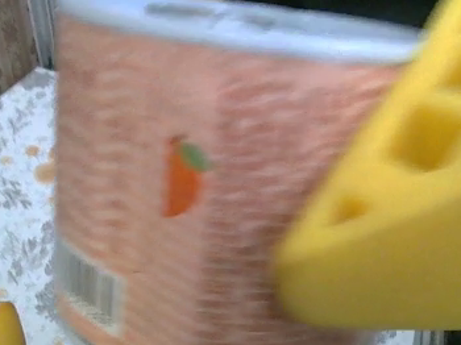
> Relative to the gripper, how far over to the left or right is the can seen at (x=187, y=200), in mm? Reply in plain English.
The arm's lateral step to align the jaws with the can seen at (x=187, y=200) is 14 millimetres to the left.
